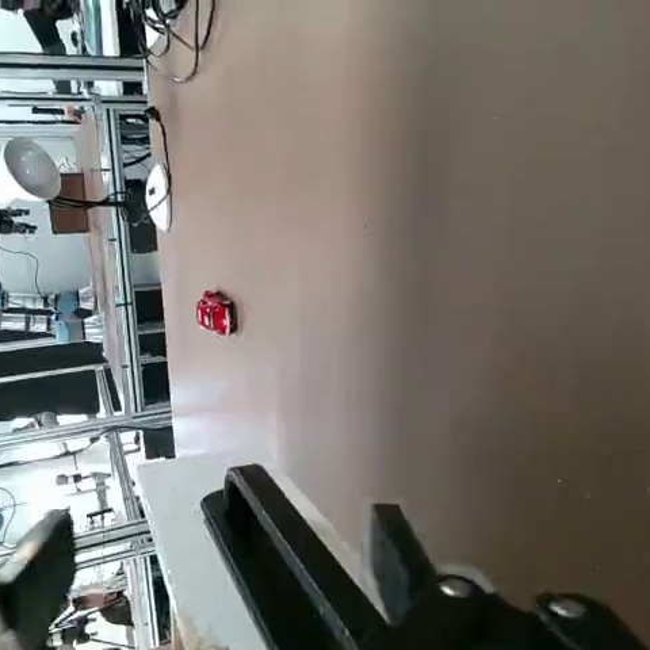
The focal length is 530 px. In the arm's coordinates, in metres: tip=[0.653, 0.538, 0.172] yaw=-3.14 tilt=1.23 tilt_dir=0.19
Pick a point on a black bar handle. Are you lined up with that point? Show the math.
Black bar handle: at (290, 555)
Going straight down, the gripper lands at: (638, 416)
Gap right in the picture ≈ -0.006 m
Gap up in the picture ≈ -0.028 m
Picture right, in the arm's axes = (cos(yaw), sin(yaw)) = (cos(-3.14), sin(-3.14)) = (-1.000, -0.002)
Picture up, in the arm's axes = (-sin(yaw), cos(yaw)) = (0.002, -1.000)
Move = gap right × picture right + gap up × picture up = -0.006 × (-1.000, -0.002) + (-0.028) × (0.002, -1.000) = (0.006, 0.028) m
Target = tip + move = (0.653, 0.538) + (0.006, 0.028) = (0.659, 0.566) m
Length of the move = √(0.006² + 0.028²) = 0.029 m
Lined up (within 0.02 m)? 0.029 ≥ 0.02, so no
